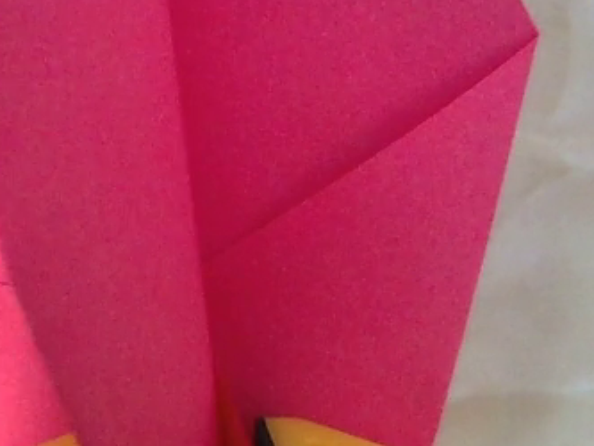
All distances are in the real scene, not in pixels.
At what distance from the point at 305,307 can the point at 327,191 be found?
0.049ft

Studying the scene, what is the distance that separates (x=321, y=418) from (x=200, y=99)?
0.143 feet

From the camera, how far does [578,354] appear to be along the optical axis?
0.096m

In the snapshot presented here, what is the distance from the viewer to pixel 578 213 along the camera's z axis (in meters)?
0.093

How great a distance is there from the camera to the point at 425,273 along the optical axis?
92 millimetres

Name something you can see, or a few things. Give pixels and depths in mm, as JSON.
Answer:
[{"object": "magenta-pink paper", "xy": [166, 70], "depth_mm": 80}]

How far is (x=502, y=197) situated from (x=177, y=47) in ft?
0.146

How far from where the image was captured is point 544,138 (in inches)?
3.58

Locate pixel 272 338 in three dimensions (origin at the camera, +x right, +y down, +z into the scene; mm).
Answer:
(-3, 14, 90)

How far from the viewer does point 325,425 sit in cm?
9.3

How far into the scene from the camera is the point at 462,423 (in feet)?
0.318

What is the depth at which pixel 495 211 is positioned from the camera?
0.092 m

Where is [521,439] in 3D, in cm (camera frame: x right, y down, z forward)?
(2.9, 2.8, 9.8)

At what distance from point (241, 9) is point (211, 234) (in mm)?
28

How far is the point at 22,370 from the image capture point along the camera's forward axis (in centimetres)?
9.1
